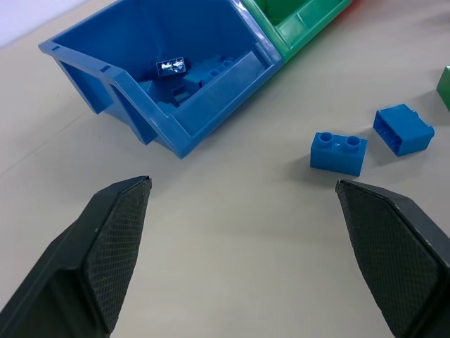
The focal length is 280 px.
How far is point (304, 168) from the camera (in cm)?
18.3
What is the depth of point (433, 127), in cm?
18.2
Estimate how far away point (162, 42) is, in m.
0.30
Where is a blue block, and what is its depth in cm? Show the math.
Location: (399, 124)
Edge pixels: (383, 109), (423, 149)
Size in pixels = √((423 − 383)² + (149 − 109)²) = 57 px
Real size ≈ 3.7 cm
Distance = focal length × real size ÷ size in pixels = 280 × 3.7 ÷ 57 = 18.2 cm
